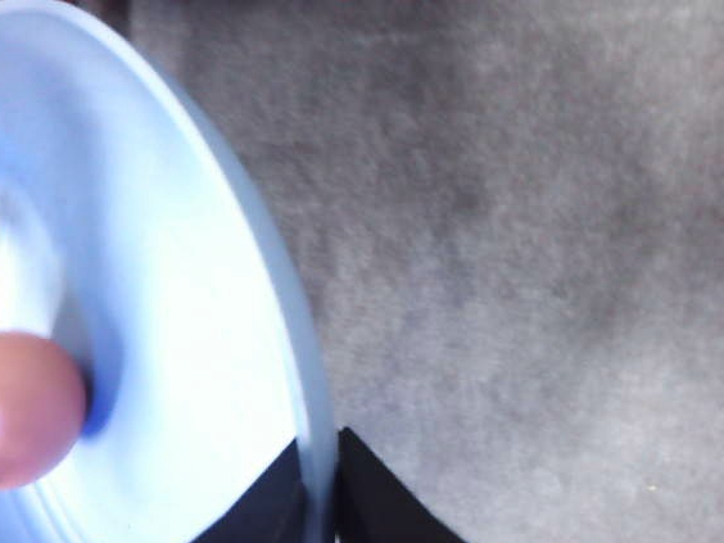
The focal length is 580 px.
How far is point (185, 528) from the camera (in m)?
0.156
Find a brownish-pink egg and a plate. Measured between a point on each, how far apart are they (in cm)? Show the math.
Brownish-pink egg: pixel (3, 407), depth ≈ 16.7 cm
Plate: pixel (75, 182), depth ≈ 16.4 cm
Offset in the image plane ≈ 6.7 cm
Depth offset = 16.7 − 16.4 = 0.3 cm
Distance = √(offset in the image plane² + depth offset²) = √(6.7² + 0.3²) = 6.7 cm
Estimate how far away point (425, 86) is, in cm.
18.6
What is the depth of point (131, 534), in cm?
17.1
